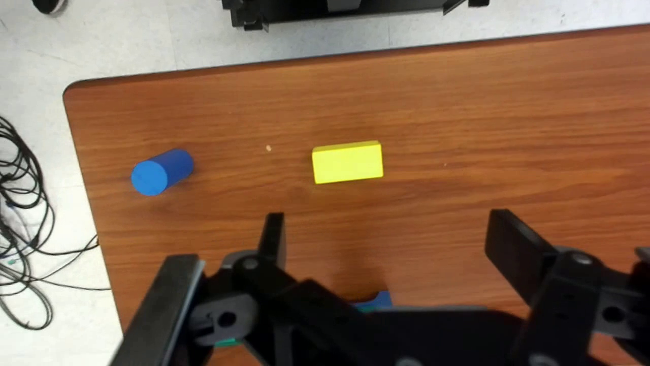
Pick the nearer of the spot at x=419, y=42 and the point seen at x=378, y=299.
The point seen at x=378, y=299.
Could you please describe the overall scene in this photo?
The photo looks down on a wood-grain tabletop holding a yellow rectangular block and a blue cylinder, with a blue object partly hidden behind the dark gripper at the bottom. A pale floor with a tangle of black cables is visible to the left of the table.
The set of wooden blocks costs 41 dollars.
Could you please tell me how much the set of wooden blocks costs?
41 dollars
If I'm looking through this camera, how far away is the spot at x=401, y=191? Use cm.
36.2 cm.
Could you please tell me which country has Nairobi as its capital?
Kenya
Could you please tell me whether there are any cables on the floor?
Yes, there are dark cables on the floor.
